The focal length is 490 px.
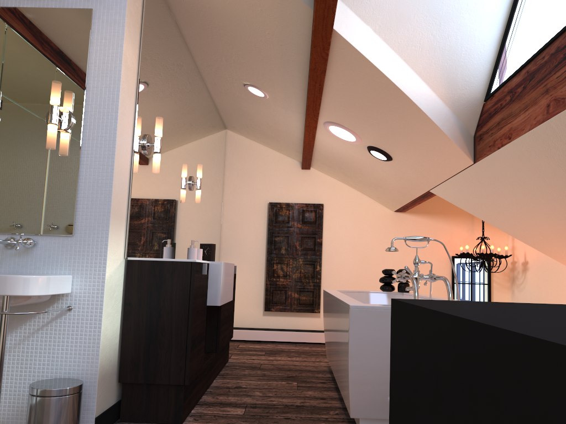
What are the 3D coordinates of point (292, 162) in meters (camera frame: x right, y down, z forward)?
(0.12, -0.83, 5.91)

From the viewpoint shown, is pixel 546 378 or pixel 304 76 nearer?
pixel 546 378

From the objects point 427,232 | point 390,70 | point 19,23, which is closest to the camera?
point 19,23

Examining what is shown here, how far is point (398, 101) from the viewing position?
9.89 ft

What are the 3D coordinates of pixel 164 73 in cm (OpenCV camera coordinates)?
(-77, -103, 318)

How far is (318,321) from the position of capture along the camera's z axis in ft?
18.8

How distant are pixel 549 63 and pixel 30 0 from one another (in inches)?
103

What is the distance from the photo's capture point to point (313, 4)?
251cm

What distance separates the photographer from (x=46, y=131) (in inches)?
94.5

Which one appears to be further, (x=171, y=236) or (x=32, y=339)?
(x=171, y=236)

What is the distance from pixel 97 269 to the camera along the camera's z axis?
2336 millimetres

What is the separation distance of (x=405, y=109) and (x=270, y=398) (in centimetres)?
201

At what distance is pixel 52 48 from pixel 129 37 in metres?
0.38

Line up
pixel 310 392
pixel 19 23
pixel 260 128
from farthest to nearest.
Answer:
pixel 260 128 → pixel 310 392 → pixel 19 23

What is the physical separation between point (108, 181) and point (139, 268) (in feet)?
1.60

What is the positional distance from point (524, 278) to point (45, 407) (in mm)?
4887

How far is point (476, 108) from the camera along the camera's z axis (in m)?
3.13

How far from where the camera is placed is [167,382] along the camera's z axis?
8.33 feet

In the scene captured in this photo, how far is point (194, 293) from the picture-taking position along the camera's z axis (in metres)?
2.57

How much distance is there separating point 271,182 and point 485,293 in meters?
2.82

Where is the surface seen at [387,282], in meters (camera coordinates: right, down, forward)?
(0.92, 0.45, 4.32)

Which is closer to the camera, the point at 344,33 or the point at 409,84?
the point at 344,33

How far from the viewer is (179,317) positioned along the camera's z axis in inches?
101
